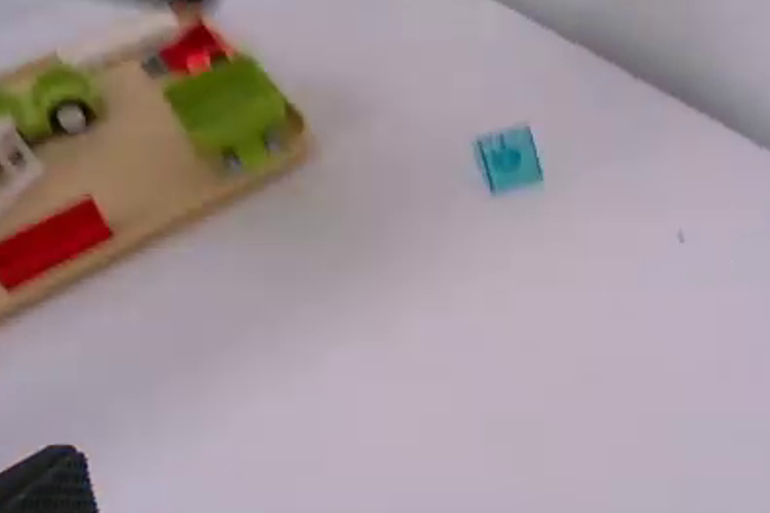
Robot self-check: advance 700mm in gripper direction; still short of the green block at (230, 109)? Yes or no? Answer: No
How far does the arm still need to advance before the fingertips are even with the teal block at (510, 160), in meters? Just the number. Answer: 0.348
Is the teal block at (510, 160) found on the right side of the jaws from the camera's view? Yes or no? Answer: Yes
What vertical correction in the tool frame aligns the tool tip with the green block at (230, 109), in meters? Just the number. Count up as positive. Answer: -0.084
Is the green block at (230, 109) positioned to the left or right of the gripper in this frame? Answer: left
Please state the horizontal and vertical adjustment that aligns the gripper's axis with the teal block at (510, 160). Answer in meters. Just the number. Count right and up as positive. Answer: 0.031, -0.101
